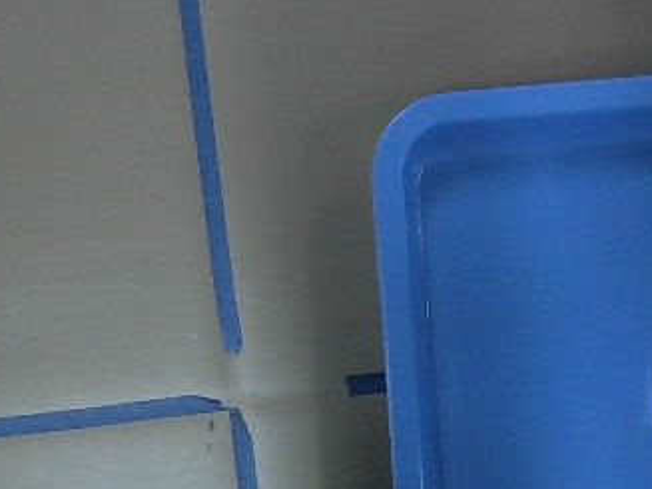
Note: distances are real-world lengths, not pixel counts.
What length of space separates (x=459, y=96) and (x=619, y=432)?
0.602ft

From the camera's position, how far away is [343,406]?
1.525 ft

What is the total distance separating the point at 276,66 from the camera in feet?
1.563

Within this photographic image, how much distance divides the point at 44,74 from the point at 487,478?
1.002ft

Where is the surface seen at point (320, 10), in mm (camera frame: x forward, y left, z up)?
(478, 3, 118)

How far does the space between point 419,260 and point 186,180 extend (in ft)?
0.411

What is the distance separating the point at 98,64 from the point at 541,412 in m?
0.286

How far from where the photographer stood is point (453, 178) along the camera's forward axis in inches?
18.54

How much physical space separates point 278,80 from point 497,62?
0.361 ft

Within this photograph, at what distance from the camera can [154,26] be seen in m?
0.478

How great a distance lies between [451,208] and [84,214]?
0.614ft

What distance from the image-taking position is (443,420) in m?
0.464

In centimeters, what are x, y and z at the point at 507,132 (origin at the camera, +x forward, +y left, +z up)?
(45.7, -8.7, 5.3)

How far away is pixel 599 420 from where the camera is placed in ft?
1.520

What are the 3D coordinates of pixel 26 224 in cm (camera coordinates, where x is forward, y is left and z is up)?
(47.1, 15.5, 1.0)

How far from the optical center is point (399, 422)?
0.428 meters

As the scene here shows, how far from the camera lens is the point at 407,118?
1.437 ft

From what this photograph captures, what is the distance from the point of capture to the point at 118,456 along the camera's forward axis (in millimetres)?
463
